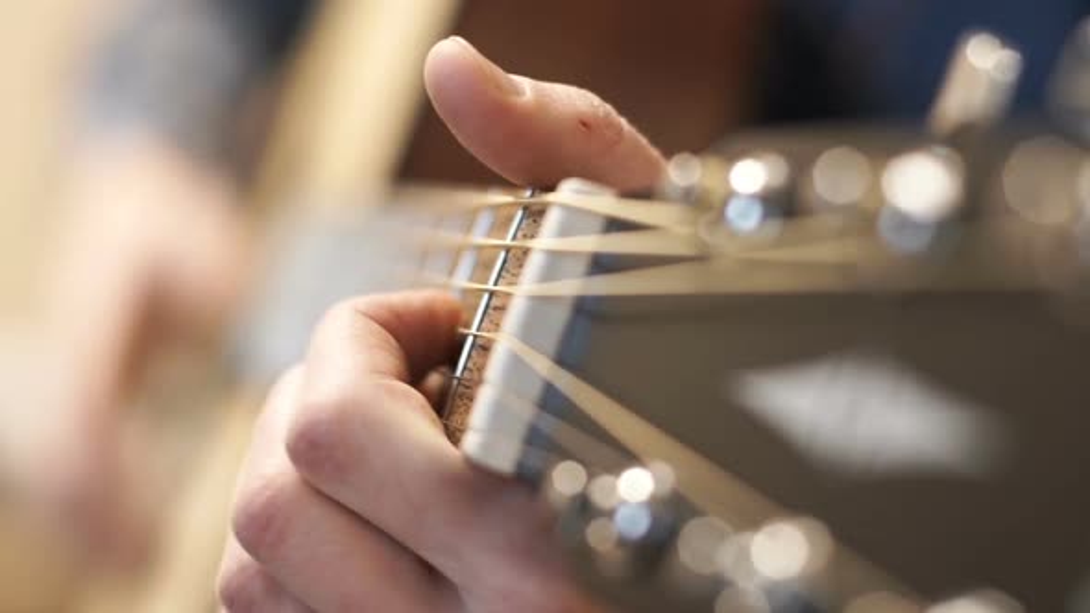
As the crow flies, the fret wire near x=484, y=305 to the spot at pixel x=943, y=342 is 10.0 centimetres.
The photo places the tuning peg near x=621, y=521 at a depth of 30.1 centimetres.
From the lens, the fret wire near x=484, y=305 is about 35.3 centimetres away.
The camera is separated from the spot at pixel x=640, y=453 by 30.8 centimetres.
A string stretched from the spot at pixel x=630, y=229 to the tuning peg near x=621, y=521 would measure 4.9 centimetres.
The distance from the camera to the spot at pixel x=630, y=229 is 32.2 centimetres.
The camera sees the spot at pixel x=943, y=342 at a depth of 27.7 centimetres.
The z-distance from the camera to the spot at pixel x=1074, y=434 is 26.4 centimetres.
